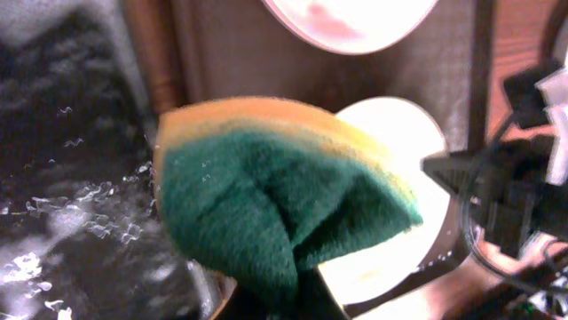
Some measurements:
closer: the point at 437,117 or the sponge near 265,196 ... the sponge near 265,196
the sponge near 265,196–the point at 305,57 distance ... 16.8 cm
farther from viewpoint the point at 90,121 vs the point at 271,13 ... the point at 271,13
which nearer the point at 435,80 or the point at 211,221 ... the point at 211,221
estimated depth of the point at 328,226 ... 9.8 cm
